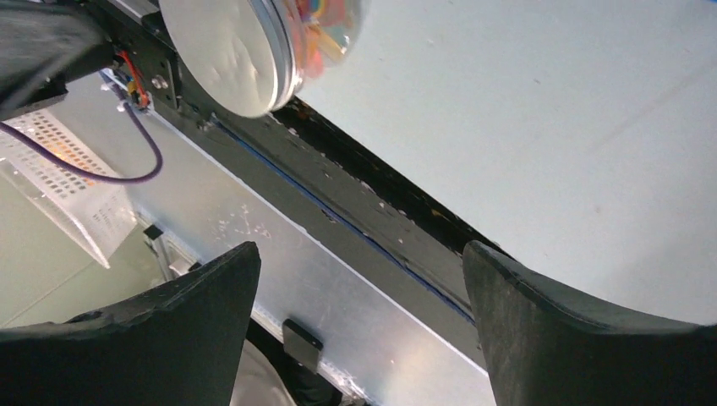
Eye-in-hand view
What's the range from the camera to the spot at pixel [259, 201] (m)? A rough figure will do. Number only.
0.41

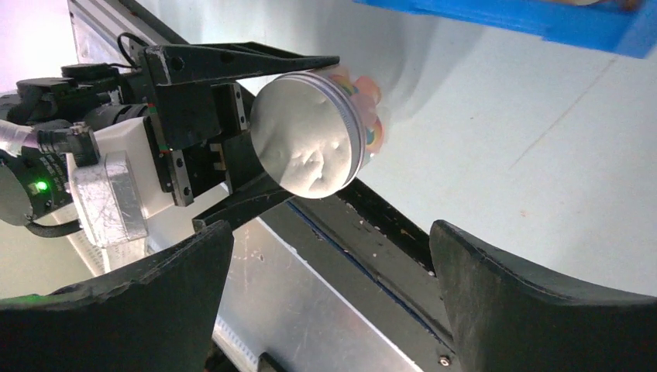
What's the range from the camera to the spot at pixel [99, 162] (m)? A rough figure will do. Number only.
0.16

